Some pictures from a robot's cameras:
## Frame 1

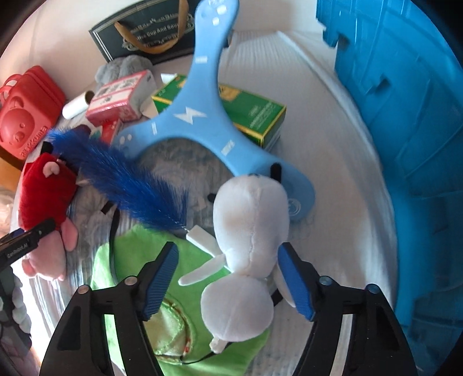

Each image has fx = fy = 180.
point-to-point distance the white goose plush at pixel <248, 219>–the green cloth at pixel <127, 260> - 0.134 metres
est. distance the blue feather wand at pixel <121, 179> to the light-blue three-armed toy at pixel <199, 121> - 0.100 metres
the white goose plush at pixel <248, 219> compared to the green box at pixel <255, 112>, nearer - the white goose plush
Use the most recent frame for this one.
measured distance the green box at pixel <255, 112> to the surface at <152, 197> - 0.124 metres
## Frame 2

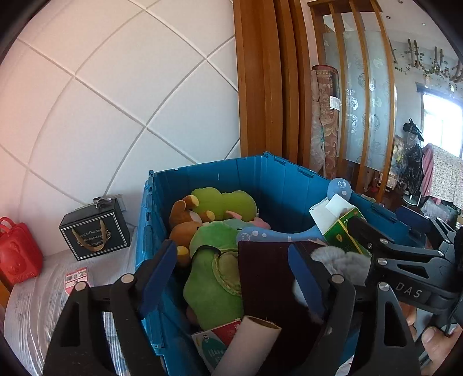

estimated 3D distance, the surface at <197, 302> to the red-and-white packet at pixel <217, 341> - 0.063 metres
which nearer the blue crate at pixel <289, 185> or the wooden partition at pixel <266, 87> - the blue crate
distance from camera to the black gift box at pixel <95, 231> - 0.515 metres
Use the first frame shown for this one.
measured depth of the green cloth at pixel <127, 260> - 0.154 metres
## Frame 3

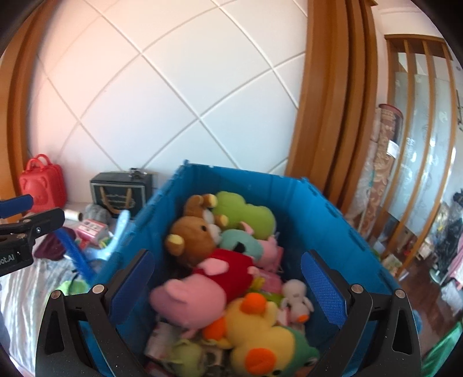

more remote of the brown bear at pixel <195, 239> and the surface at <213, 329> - the brown bear at pixel <195, 239>
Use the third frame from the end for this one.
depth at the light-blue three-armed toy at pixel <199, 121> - 0.154 metres
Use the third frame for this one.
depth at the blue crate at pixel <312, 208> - 0.453 metres
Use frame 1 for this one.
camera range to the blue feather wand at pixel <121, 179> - 0.163 metres
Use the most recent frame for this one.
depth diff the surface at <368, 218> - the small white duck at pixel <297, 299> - 0.583 metres
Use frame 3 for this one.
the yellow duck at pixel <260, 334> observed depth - 0.200 metres
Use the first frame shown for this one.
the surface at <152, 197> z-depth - 0.160 metres
